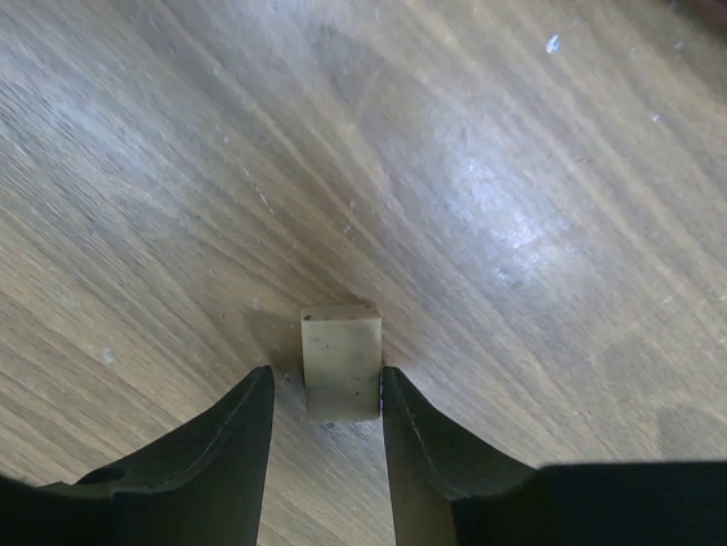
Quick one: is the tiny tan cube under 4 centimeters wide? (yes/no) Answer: yes
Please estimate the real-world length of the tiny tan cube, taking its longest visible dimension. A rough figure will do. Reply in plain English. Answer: From one end to the other, the tiny tan cube is roughly 4 centimeters.
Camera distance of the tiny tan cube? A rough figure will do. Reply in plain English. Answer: The tiny tan cube appears at a camera distance of 14 centimeters.
